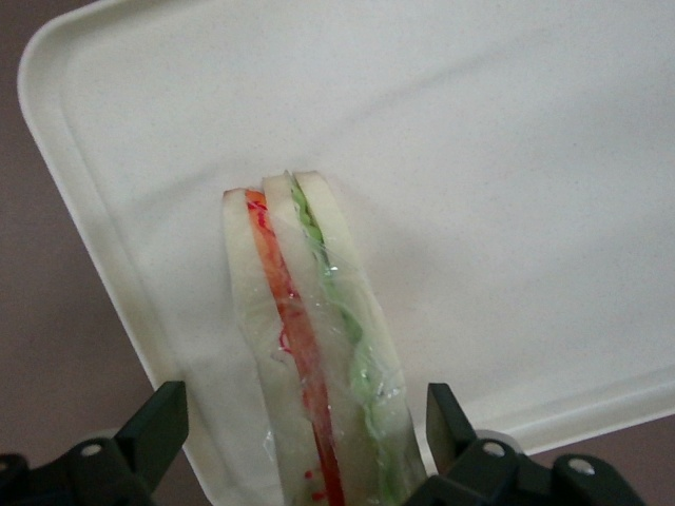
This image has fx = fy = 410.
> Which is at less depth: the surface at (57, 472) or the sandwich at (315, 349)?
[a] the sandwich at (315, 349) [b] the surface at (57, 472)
b
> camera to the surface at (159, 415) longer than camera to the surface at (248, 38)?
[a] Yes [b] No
b
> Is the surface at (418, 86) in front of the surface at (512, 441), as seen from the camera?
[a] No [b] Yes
b
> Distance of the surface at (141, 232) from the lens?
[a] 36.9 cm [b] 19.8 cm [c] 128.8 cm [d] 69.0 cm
b
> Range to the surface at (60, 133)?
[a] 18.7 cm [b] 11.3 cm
a
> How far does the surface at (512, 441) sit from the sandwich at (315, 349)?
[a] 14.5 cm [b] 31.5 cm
a
